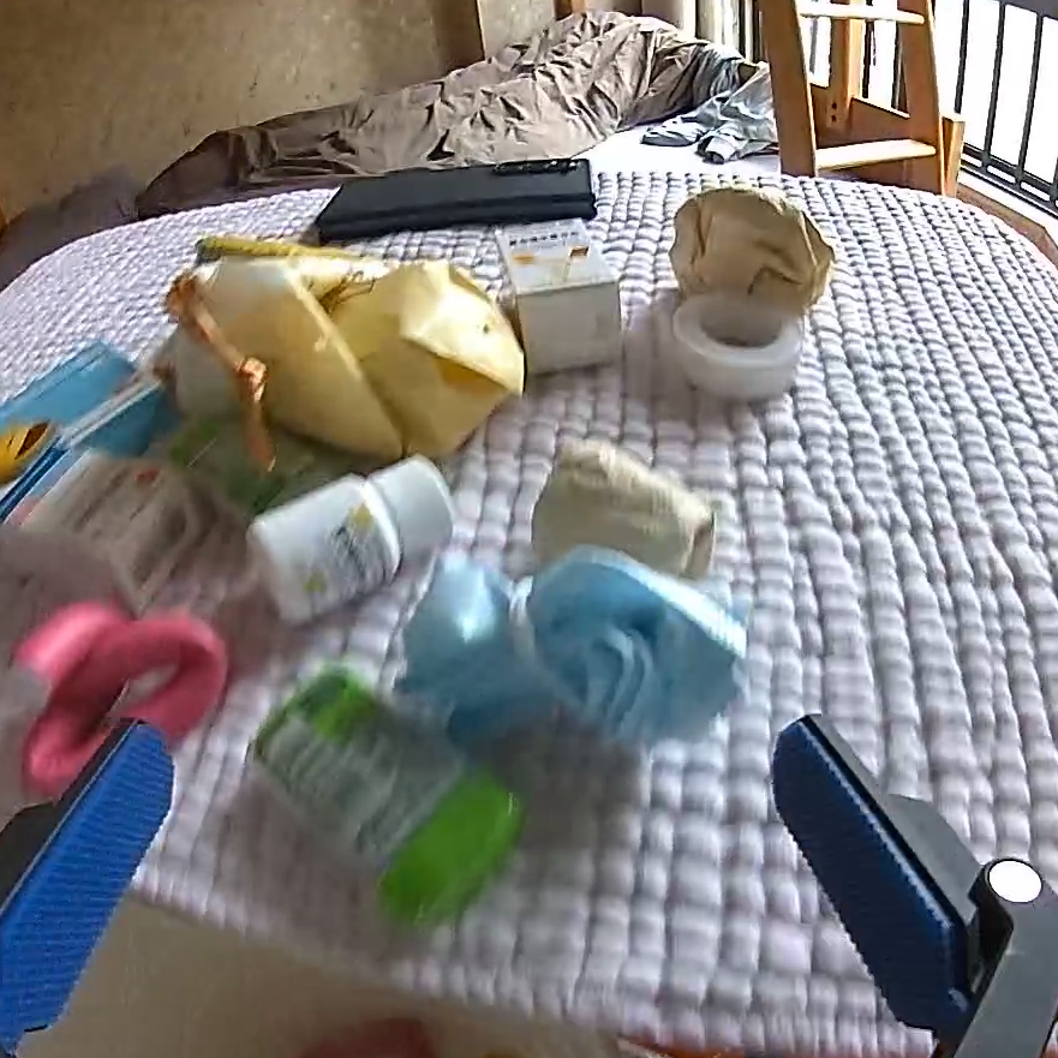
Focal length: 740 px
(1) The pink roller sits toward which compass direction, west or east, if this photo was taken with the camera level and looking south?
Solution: East
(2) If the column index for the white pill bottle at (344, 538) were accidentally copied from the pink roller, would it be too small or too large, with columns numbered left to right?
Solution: Too small
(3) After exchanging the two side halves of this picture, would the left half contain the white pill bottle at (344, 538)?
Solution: No
